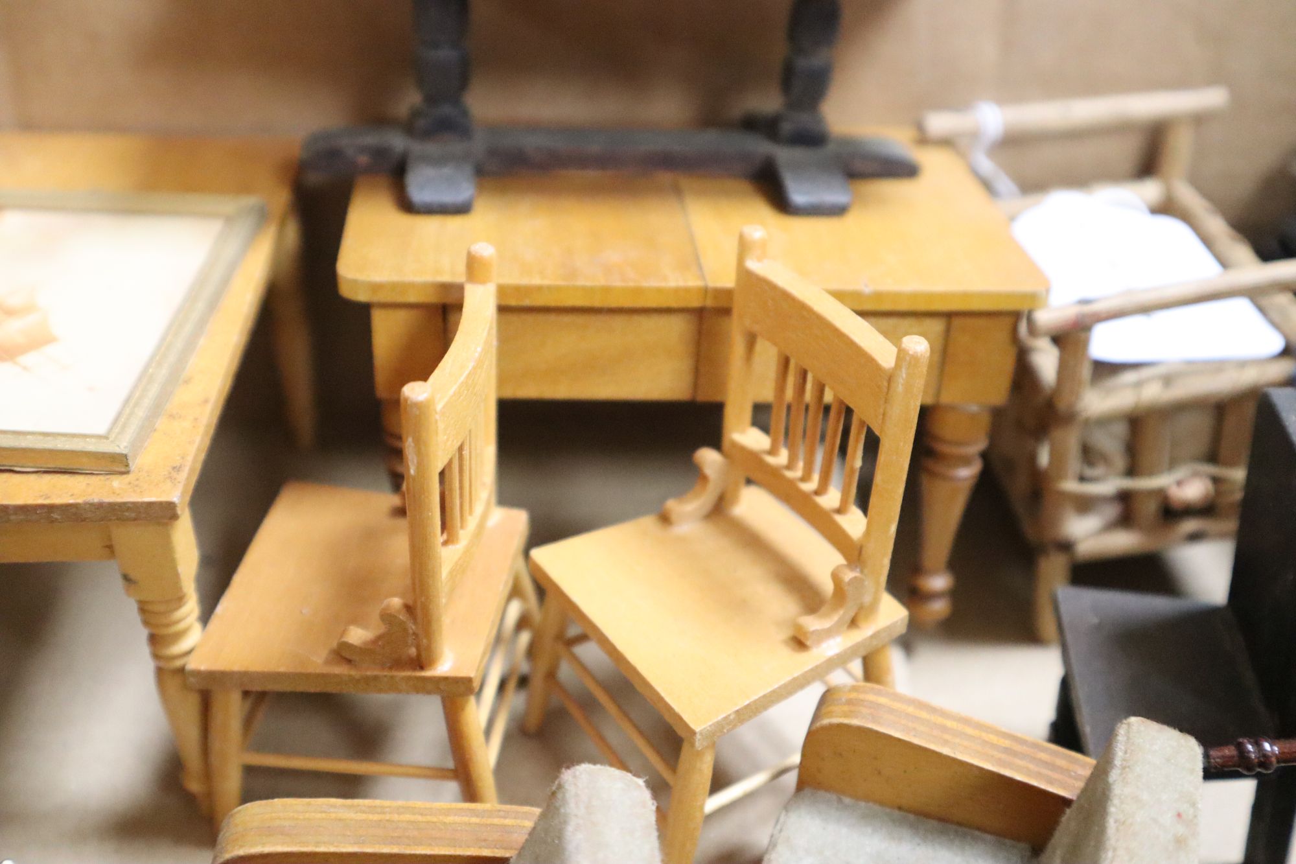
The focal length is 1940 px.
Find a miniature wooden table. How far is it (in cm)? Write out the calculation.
Location: (674, 291)
Endpoints: (342, 255), (1011, 327)
Size in the image = √((1011 - 342)² + (327 - 255)²) = 673 px
True size ≈ 11.5 cm
Depth = focal length · true size / size in the image = 1940 · 11.5 / 673 = 33.2 cm
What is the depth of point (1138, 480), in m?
0.36
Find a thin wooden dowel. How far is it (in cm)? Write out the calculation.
Location: (1079, 113)
Endpoints: (921, 129), (1227, 100)
Size in the image = √((1227 - 921)² + (129 - 100)²) = 307 px
True size ≈ 6.2 cm
Depth = focal length · true size / size in the image = 1940 · 6.2 / 307 = 39.2 cm
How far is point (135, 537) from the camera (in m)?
0.29
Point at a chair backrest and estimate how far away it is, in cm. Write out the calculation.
Location: (451, 453)
Endpoints: (424, 667), (482, 243)
Size in the image = √((482 - 424)² + (667 - 243)²) = 428 px
True size ≈ 6.3 cm
Depth = focal length · true size / size in the image = 1940 · 6.3 / 428 = 28.6 cm
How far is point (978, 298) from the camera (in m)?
0.32
